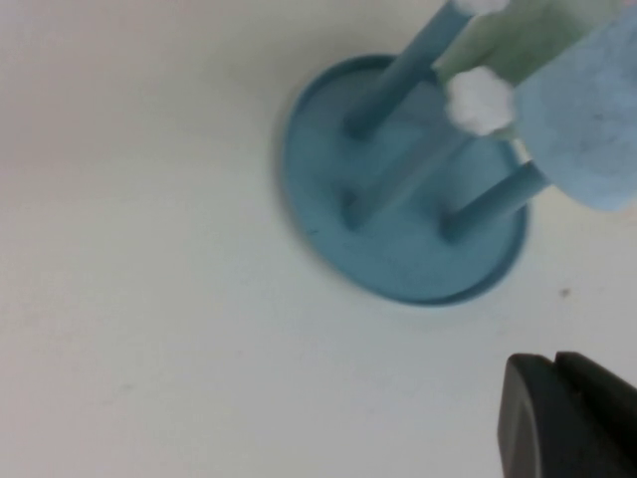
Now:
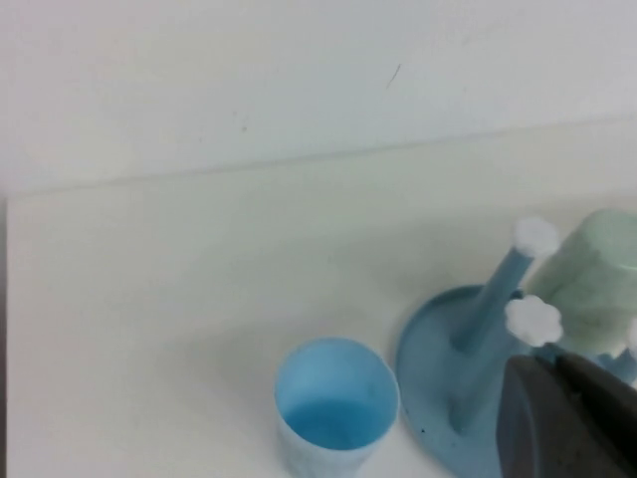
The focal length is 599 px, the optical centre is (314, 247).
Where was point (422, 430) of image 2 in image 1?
[313, 231]
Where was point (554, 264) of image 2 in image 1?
[486, 30]
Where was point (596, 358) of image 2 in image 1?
[512, 148]
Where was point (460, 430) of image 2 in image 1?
[356, 230]
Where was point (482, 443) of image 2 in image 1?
[378, 243]
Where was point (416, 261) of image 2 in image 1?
[307, 23]
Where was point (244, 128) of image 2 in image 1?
out of view
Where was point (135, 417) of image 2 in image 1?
out of view
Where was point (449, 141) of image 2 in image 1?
out of view
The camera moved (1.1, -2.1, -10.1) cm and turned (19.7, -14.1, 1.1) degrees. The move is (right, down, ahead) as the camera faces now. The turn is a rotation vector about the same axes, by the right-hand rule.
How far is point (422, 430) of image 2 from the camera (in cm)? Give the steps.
Same point in image 1: (313, 231)
Lens distortion: small
Corrected for the turn = (313, 231) rotated by (-19.7, 14.1, -1.1) degrees = (471, 446)
Disparity in x = 471 − 422 = 49 px
Pixels from centre = 471 − 314 = 157 px
Depth = (focal length × move right − pixels from centre × move ahead) / disparity = (599 × 1.1 − 157 × (-10.1)) / 49 = (658.9 − (-1585.7)) / 49 = 2244.6 / 49 = 45.8 cm
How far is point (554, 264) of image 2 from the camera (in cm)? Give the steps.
Same point in image 1: (486, 30)
Lens distortion: small
Corrected for the turn = (486, 30) rotated by (-19.7, 14.1, -1.1) degrees = (642, 230)
Disparity in x = 642 − 554 = 88 px
Pixels from centre = 642 − 314 = 328 px
Depth = (focal length × move right − pixels from centre × move ahead) / disparity = (599 × 1.1 − 328 × (-10.1)) / 88 = (658.9 − (-3312.8)) / 88 = 3971.7 / 88 = 45.1 cm
